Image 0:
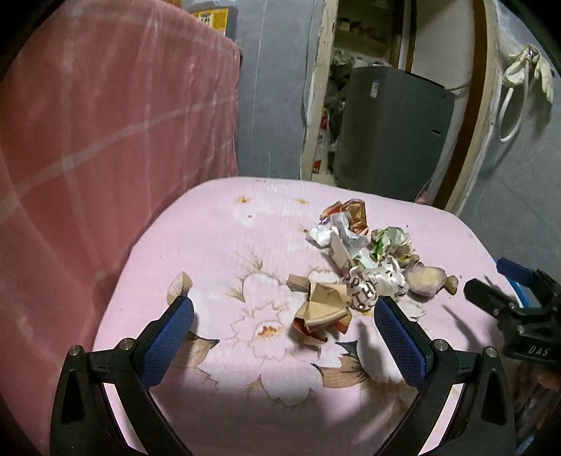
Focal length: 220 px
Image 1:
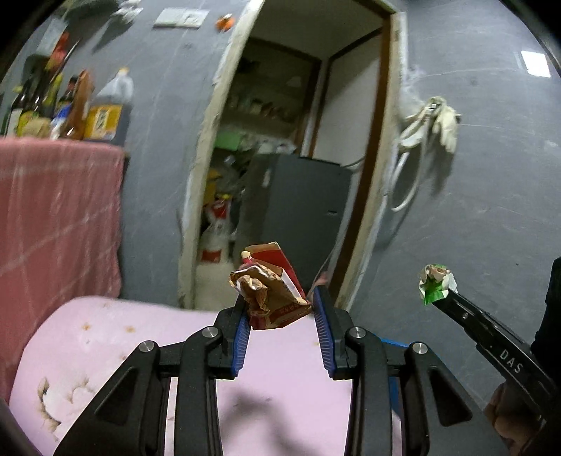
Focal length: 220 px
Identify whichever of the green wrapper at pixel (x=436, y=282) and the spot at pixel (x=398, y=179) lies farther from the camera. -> the spot at pixel (x=398, y=179)
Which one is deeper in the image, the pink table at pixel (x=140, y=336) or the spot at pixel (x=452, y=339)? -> the spot at pixel (x=452, y=339)
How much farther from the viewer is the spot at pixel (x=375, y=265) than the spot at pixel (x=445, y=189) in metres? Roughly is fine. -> ~0.30 meters
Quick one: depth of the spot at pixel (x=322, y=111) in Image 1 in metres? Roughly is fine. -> ~1.69 meters
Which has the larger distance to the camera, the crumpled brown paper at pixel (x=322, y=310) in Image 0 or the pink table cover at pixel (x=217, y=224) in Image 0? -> the pink table cover
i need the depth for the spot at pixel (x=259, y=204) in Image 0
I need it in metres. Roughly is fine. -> ~0.23 meters
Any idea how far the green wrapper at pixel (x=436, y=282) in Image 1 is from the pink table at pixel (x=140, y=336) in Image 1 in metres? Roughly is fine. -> ~0.33 meters
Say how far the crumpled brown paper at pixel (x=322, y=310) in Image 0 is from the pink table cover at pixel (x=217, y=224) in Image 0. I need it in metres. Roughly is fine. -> ~0.13 meters
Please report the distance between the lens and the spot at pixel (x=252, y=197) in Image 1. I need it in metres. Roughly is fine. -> ~1.30 meters
